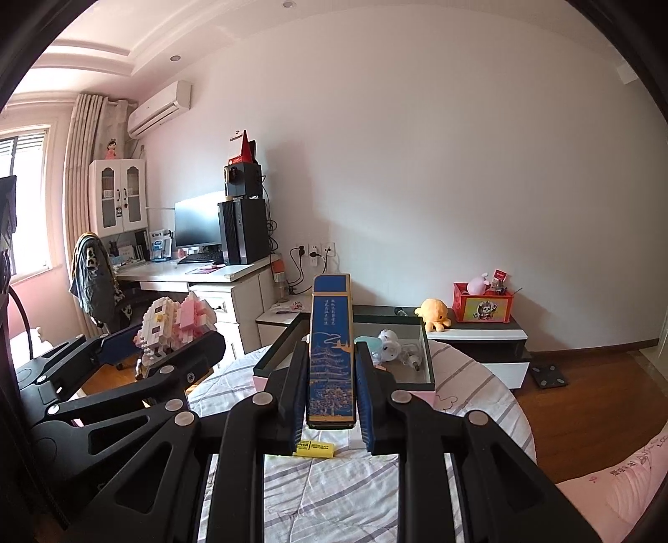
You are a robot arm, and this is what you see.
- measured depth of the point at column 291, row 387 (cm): 8.0
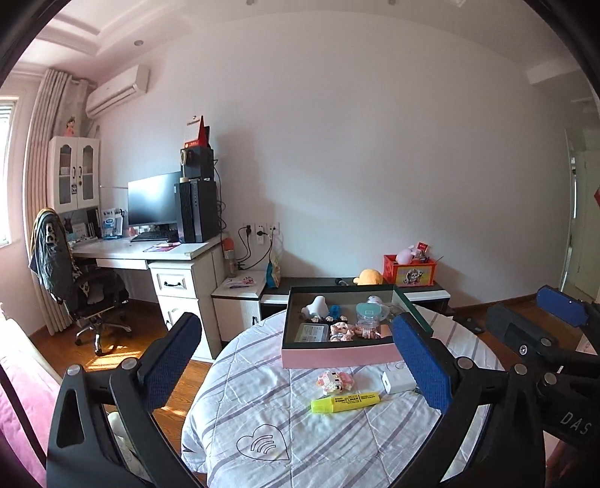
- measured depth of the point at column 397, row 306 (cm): 52.1
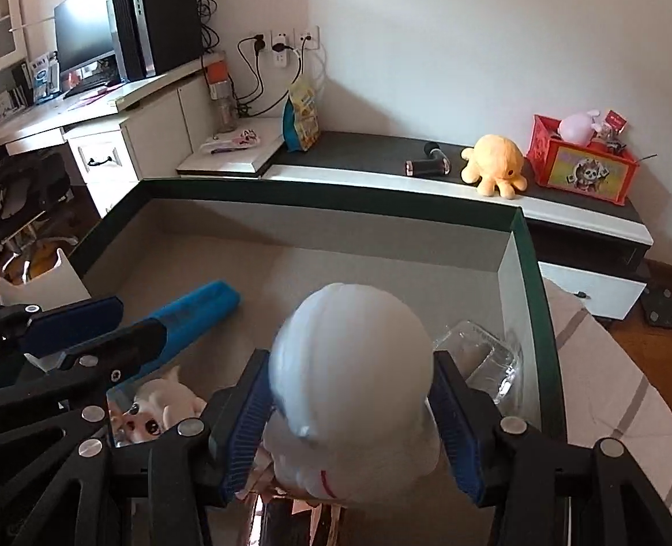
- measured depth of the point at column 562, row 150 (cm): 79.5
